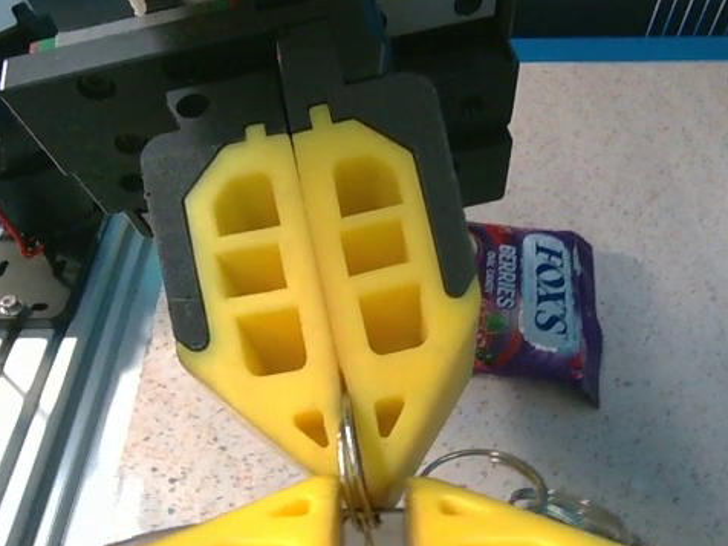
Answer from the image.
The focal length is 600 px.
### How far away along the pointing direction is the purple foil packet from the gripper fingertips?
about 23.4 cm

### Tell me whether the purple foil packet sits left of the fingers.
no

